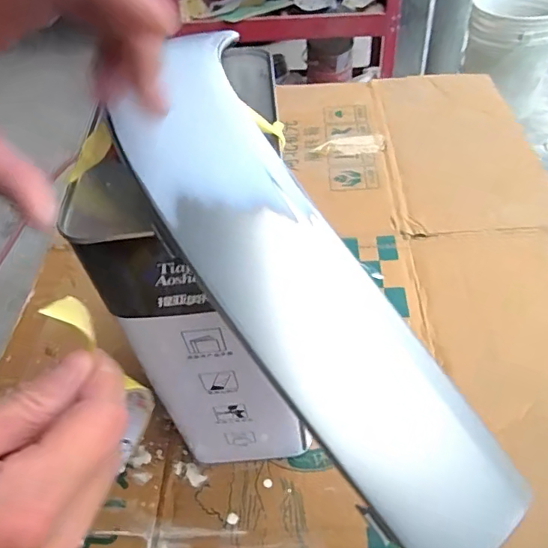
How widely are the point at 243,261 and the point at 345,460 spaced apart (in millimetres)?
82

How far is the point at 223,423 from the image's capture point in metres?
0.345

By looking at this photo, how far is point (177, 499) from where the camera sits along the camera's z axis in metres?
0.387

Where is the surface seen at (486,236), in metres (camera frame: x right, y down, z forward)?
(0.235, -0.041, 0.545)

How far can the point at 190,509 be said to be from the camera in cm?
38.1

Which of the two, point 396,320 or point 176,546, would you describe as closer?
point 396,320

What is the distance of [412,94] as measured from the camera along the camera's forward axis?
755 millimetres

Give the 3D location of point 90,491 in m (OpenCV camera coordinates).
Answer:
(-0.064, 0.076, 0.170)

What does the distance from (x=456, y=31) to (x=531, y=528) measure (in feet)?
5.591

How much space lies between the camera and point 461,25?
64.72 inches

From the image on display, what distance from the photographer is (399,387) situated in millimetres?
184

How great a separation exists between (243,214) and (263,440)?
237mm

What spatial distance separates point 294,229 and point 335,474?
0.268m

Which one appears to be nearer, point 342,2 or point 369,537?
point 369,537

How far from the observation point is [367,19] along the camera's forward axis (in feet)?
4.589

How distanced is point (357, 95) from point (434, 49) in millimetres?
1200

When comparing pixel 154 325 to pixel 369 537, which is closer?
pixel 154 325

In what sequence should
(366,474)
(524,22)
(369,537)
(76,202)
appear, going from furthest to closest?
(524,22)
(369,537)
(76,202)
(366,474)

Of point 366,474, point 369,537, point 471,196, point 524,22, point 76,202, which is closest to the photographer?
point 366,474

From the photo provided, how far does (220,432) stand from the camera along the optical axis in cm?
35.9

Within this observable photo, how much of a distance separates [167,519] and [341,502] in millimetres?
137

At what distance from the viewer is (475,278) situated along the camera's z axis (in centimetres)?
51.6

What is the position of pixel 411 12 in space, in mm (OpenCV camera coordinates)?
(440, -835, 1626)
